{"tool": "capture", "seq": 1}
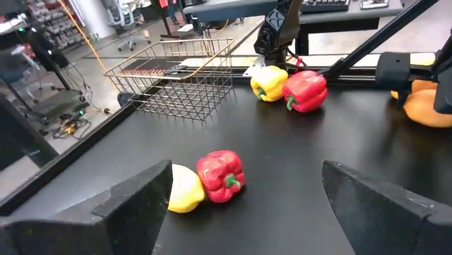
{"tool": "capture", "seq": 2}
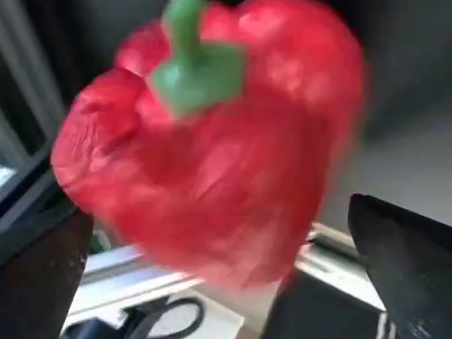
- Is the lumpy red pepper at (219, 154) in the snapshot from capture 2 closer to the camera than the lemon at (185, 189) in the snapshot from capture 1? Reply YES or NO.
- YES
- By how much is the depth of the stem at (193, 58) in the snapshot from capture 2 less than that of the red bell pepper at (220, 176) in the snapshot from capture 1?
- 251mm
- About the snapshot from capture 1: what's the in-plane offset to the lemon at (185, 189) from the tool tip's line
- left by 70mm / down by 131mm
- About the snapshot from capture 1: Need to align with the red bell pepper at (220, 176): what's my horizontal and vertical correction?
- left by 21mm / down by 115mm
